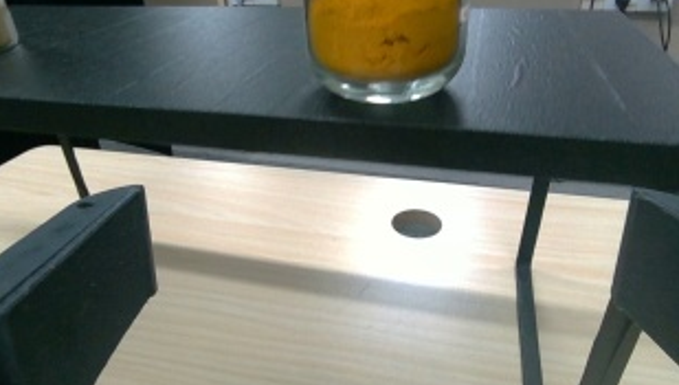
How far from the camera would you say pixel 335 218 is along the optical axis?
1.481ft

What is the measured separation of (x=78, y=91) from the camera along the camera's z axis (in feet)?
0.656

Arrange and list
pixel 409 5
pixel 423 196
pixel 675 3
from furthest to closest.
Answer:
1. pixel 675 3
2. pixel 423 196
3. pixel 409 5

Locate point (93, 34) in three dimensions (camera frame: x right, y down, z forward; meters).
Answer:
(-0.156, -0.100, 0.296)

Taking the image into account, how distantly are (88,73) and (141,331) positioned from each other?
0.645 ft

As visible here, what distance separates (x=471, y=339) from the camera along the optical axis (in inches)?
12.85

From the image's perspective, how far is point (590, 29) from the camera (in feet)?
0.847

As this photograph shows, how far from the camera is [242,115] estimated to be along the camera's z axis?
170 mm

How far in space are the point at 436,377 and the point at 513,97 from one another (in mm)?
197

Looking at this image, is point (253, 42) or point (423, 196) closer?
point (253, 42)

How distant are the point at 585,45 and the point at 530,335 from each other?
0.633 ft

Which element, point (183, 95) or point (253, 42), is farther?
point (253, 42)

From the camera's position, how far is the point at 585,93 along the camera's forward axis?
174 millimetres

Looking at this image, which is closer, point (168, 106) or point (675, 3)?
point (168, 106)

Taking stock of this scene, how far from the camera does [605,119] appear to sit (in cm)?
15.4

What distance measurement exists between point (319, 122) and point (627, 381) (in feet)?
0.866

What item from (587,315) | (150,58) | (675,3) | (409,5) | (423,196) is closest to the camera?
(409,5)

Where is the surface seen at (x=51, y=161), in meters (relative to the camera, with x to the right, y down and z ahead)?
(-0.350, -0.038, 0.576)

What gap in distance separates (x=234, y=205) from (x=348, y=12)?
13.71 inches

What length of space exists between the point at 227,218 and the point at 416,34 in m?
0.340

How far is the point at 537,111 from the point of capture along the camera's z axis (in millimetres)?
162

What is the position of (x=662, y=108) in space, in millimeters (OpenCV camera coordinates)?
(108, -28, 158)

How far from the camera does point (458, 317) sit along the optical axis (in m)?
0.343
